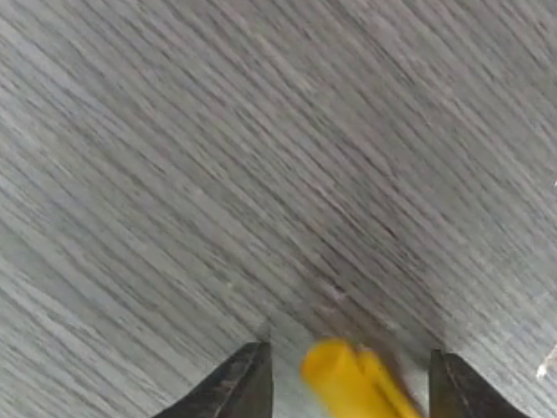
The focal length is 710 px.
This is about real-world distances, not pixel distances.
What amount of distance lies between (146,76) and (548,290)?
3.56 inches

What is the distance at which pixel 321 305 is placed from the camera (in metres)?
0.15

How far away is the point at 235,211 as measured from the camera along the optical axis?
0.463 ft

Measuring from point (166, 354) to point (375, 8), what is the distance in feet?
0.27

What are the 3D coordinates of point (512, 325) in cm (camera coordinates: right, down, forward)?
(5.0, 2.5, 14.5)

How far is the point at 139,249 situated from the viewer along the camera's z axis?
144 mm

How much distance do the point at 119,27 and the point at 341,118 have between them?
0.139 ft

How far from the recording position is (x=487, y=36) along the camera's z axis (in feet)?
0.42

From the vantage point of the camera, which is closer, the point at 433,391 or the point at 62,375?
the point at 433,391

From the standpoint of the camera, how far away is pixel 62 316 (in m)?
0.15

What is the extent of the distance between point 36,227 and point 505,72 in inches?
3.73

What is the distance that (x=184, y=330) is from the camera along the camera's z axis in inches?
5.87

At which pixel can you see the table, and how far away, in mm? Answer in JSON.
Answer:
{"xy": [51, 63], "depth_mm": 135}

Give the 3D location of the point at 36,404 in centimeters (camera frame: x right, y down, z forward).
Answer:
(-5.2, 4.3, 15.6)

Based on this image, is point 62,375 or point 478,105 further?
point 62,375

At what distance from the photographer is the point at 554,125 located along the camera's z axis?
133mm

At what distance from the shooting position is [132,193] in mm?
141
